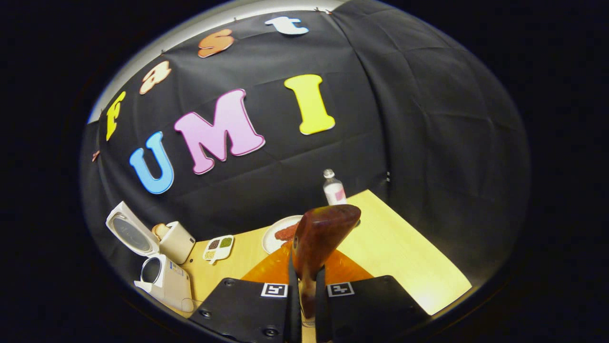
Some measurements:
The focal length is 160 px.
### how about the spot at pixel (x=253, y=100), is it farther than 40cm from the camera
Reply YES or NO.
YES

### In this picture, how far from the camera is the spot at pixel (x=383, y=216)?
43.5cm

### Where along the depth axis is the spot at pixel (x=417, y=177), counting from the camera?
60.7cm

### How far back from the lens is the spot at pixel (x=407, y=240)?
31.0cm

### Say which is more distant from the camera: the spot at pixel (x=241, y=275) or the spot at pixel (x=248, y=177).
the spot at pixel (x=248, y=177)

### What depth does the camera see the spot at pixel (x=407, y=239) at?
31.3cm

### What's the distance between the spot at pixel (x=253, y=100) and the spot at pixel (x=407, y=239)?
76.4cm

